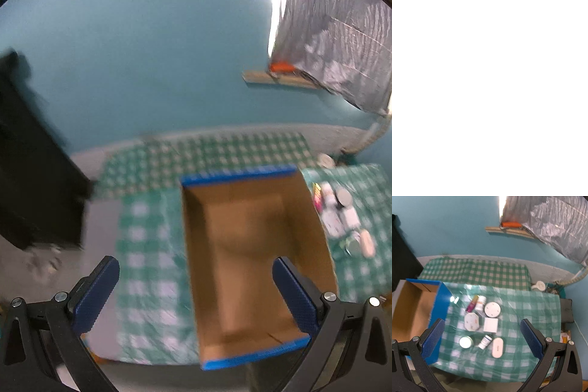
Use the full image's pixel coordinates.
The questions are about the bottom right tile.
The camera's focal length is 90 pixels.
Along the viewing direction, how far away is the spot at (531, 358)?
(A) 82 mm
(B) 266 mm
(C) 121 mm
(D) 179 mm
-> B
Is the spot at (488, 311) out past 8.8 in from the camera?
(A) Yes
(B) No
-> A
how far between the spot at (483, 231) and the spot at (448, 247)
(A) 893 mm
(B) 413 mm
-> B
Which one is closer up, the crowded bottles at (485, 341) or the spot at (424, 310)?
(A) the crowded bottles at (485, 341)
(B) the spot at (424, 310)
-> A
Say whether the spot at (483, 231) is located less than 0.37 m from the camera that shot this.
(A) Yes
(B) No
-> B
